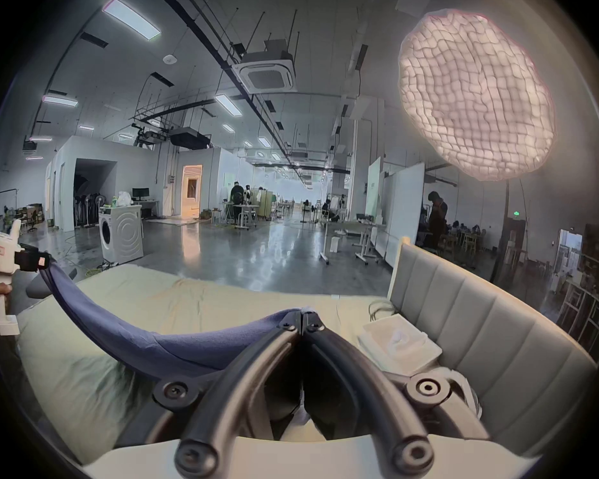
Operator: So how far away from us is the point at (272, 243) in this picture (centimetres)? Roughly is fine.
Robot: 419 centimetres or so.
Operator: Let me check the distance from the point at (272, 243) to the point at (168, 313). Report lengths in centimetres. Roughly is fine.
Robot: My estimate is 355 centimetres.
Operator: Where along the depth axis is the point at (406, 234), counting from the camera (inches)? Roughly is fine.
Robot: Its depth is about 102 inches.
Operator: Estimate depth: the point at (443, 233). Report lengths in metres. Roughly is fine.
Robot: Depth: 3.28 metres.
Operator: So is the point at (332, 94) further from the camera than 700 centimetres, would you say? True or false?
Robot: false
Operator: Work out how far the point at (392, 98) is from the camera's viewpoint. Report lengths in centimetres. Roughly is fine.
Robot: The depth is 441 centimetres.
